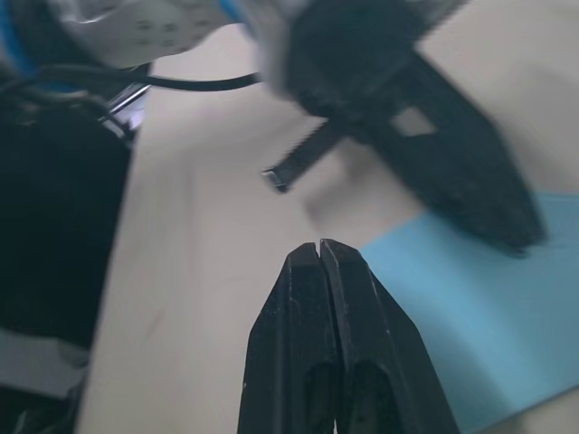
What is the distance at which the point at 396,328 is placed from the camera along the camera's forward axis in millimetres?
64

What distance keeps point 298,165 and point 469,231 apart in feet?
0.233

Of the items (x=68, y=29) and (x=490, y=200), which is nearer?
(x=490, y=200)

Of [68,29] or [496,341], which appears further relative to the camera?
[68,29]

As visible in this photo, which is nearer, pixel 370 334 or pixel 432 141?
pixel 370 334

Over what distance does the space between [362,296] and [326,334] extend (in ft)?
0.035

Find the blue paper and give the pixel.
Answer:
[470,326]

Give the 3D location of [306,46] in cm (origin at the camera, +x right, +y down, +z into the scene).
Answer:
(0.5, -5.2, 10.8)

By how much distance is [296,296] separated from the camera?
69 mm

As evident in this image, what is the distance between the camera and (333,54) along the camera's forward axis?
10.9cm

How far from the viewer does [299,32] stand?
10.8 cm

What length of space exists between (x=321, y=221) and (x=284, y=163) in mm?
36

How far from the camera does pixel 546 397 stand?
9.2 centimetres

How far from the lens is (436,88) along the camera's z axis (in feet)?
0.388

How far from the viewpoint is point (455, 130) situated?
115 mm

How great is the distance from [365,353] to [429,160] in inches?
3.14

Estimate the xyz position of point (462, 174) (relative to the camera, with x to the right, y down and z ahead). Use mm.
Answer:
(55, -13, 113)

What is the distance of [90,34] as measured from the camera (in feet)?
0.603
